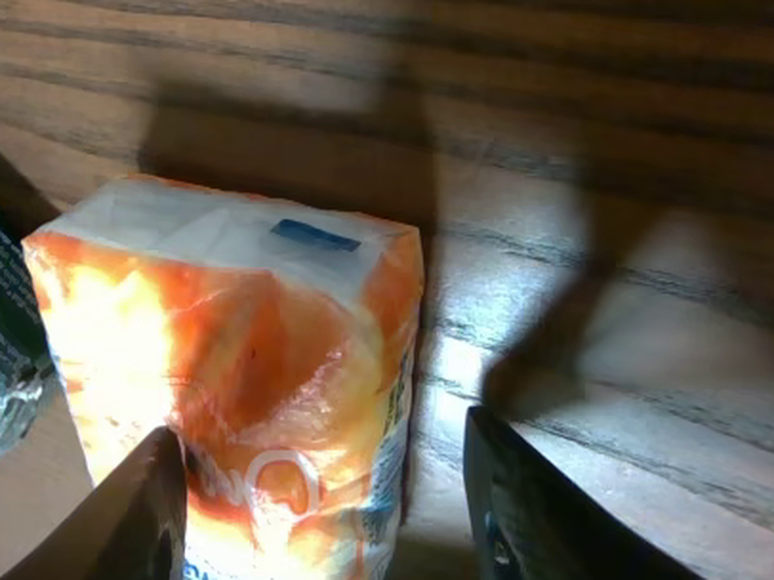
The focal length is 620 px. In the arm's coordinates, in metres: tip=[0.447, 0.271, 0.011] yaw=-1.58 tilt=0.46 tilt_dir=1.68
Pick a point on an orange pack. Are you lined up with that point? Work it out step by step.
Orange pack: at (227, 300)
Going straight down, the gripper lands at: (304, 468)
Offset right in the picture ≈ -0.006 m
Offset up in the picture ≈ 0.033 m
Picture right, in the arm's axes = (cos(yaw), sin(yaw)) = (cos(-1.58), sin(-1.58)) = (-0.009, -1.000)
Picture up, in the arm's axes = (-sin(yaw), cos(yaw)) = (1.000, -0.009)
Move = offset right × picture right + offset up × picture up = -0.006 × (-0.009, -1.000) + 0.033 × (1.000, -0.009) = (0.033, 0.006) m
New position = tip + move = (0.447, 0.271) + (0.033, 0.006) = (0.480, 0.277) m
Distance to move = √(0.033² + 0.006²) = 0.034 m
Lined up (within 0.02 m)? 0.034 ≥ 0.02, so no
